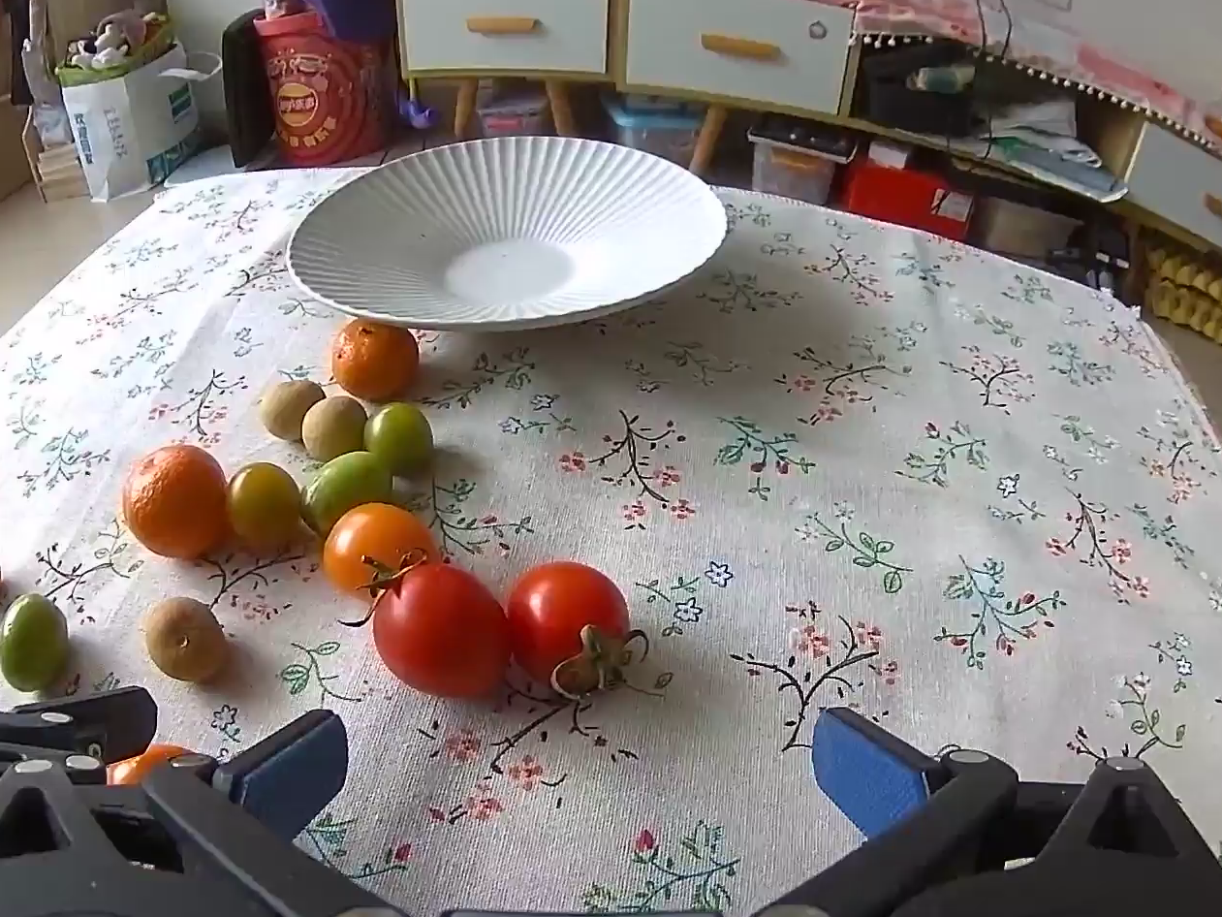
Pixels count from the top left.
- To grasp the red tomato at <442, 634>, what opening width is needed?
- 3.7 cm wide.
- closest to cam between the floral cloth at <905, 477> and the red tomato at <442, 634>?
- the red tomato
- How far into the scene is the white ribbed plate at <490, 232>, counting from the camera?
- Depth: 36.7 cm.
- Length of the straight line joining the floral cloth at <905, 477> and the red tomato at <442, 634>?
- Close to 19.4 cm.
